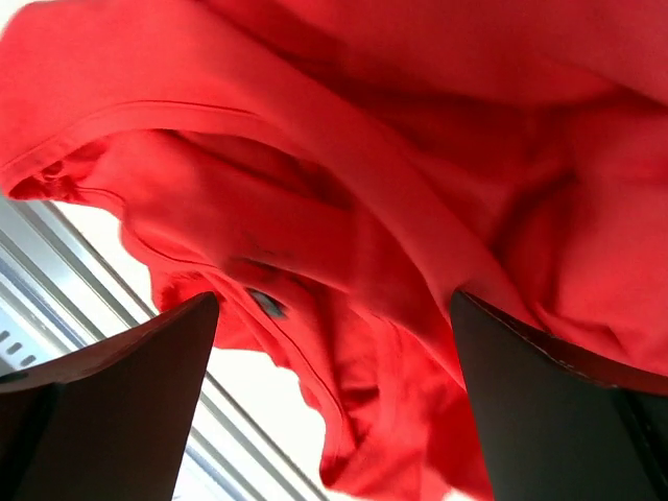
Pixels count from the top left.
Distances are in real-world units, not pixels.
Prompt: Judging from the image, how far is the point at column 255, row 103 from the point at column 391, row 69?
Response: 4.9 cm.

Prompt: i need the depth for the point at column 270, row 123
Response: 13.9 cm.

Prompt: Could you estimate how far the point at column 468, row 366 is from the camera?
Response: 13.4 cm.

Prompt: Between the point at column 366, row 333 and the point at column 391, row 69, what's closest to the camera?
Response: The point at column 391, row 69.

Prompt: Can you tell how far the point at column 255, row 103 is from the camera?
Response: 13.3 cm.

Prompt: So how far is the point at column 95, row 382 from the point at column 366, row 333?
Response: 12.5 cm.

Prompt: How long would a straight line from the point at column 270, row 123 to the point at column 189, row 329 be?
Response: 7.3 cm.

